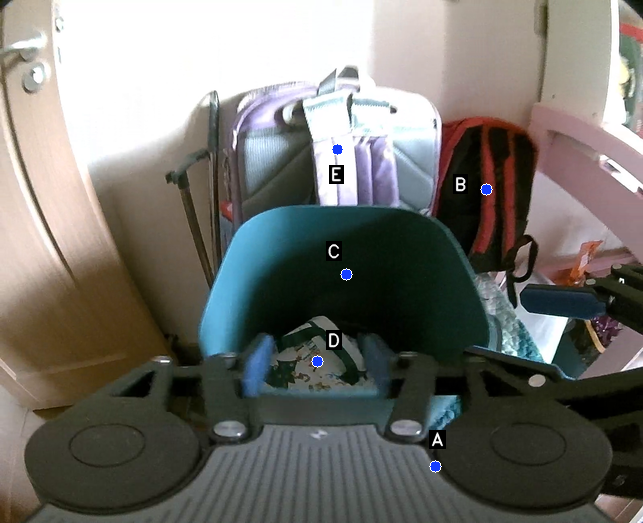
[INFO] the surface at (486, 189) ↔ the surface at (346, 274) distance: 35.7 cm
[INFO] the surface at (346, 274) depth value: 38.8 cm
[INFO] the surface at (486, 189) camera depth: 51.0 cm
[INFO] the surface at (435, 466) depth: 4.7 cm
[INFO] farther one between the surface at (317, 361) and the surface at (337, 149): the surface at (317, 361)
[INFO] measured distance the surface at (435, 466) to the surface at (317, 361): 35.0 cm
